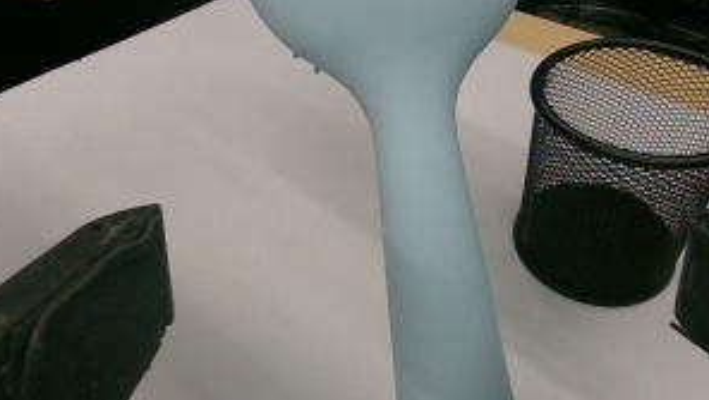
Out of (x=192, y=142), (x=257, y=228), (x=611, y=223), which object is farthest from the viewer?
(x=192, y=142)

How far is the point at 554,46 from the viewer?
0.452 metres

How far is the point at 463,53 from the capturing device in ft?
0.406

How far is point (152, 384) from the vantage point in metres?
0.241

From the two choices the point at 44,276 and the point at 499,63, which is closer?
the point at 44,276

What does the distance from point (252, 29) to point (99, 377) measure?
451 mm

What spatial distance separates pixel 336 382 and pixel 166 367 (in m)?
0.080

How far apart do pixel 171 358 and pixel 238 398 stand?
0.133 feet

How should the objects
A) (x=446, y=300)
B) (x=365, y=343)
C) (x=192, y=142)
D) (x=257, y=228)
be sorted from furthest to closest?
(x=192, y=142) → (x=257, y=228) → (x=365, y=343) → (x=446, y=300)

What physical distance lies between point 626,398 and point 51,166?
365mm

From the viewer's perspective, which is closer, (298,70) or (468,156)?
(468,156)

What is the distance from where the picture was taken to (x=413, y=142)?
0.123 metres

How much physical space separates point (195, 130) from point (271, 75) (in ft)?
0.273

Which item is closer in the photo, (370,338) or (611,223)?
(611,223)

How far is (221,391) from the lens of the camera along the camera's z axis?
0.237 metres

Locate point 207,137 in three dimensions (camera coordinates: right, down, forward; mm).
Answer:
(-102, -44, 367)

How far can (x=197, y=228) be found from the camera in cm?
30.8

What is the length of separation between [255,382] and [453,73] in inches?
6.88

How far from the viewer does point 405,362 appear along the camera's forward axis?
0.392ft

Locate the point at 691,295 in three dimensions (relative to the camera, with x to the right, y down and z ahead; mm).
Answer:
(54, 15, 82)

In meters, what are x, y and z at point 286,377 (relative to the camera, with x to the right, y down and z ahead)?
(-0.031, 0.080, 0.239)

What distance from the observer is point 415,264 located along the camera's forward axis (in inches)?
4.76

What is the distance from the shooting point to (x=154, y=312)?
0.259ft
